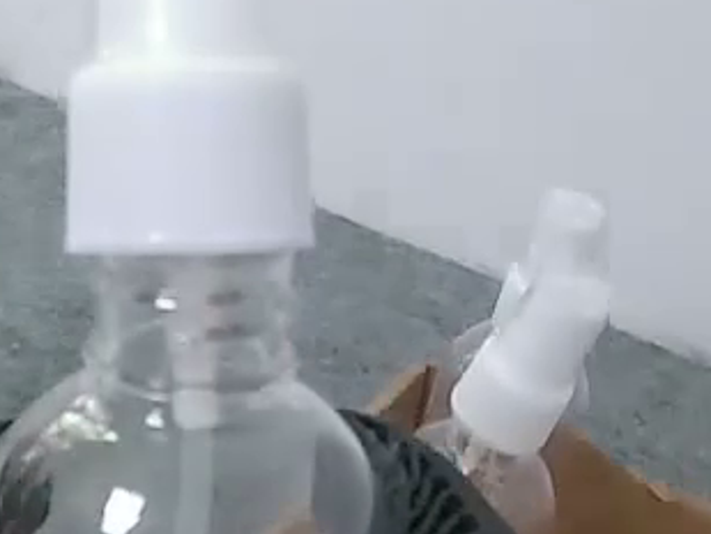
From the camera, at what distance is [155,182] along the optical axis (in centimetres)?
8.9

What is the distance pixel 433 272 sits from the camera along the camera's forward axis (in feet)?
1.929

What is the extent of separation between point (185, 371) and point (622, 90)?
0.457 meters

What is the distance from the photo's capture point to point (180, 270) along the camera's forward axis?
92 millimetres

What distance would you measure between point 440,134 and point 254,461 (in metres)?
0.479

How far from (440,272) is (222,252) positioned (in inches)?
19.72

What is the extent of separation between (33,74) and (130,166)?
23.24 inches

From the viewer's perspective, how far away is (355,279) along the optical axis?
1.860 feet

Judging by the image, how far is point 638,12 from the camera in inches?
19.67

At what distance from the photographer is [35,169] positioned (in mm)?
568

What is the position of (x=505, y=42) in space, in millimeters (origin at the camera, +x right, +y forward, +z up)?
(74, 530, 113)

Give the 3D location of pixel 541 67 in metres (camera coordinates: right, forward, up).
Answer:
(0.092, 0.529, 0.099)

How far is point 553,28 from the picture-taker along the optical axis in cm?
51.7

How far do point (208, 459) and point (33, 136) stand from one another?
1.764 feet

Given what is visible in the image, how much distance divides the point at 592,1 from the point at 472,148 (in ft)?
0.328

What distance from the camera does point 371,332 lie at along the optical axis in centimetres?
53.2

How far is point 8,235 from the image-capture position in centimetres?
51.6

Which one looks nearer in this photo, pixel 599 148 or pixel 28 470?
pixel 28 470

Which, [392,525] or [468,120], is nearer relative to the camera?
[392,525]

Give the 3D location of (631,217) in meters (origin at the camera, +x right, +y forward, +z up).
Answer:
(0.139, 0.550, 0.026)

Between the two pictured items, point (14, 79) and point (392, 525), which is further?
point (14, 79)
